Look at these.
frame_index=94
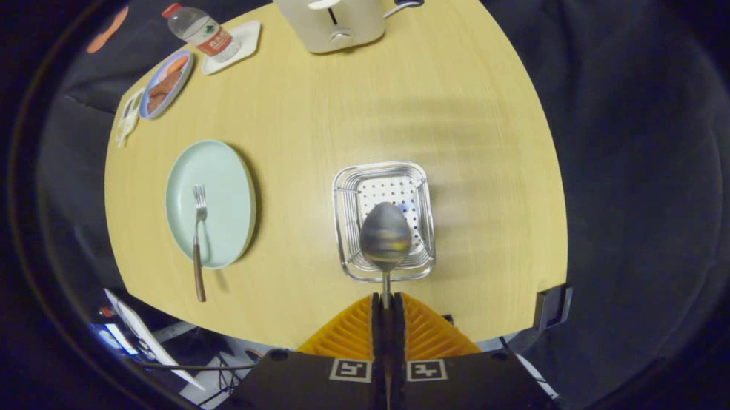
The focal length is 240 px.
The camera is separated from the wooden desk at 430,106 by 278 millimeters.
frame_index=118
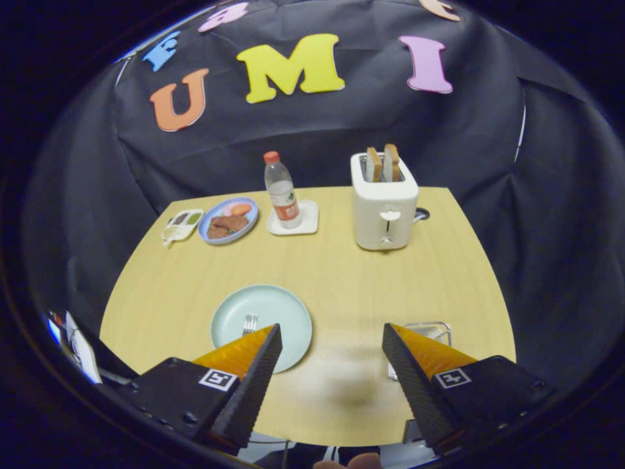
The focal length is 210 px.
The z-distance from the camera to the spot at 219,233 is 557 millimeters.
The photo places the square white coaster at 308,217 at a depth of 578 millimeters.
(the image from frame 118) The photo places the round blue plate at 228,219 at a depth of 586 millimeters.
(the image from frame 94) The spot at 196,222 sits 313 millimeters from the camera.
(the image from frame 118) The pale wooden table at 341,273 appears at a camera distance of 432 millimeters.
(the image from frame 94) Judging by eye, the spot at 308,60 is 300 millimeters from the camera.
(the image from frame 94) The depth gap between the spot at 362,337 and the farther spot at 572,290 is 141 millimeters.
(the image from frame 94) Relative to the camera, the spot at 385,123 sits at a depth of 288 millimeters.
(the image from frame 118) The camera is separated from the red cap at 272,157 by 411 millimeters.
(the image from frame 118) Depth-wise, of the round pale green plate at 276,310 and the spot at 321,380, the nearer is the spot at 321,380.
